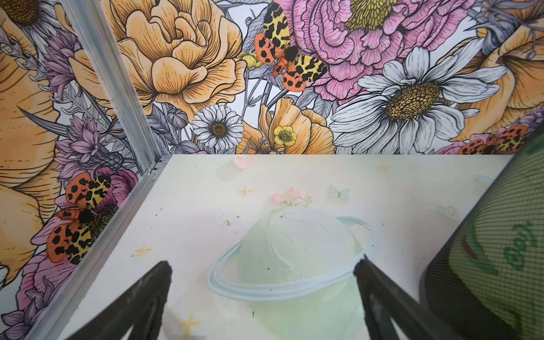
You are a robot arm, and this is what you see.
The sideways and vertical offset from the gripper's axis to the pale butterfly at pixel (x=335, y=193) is 14 centimetres to the right and 14 centimetres down.
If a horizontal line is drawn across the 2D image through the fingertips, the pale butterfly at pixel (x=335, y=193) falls above it.
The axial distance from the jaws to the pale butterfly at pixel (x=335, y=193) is 26 centimetres.
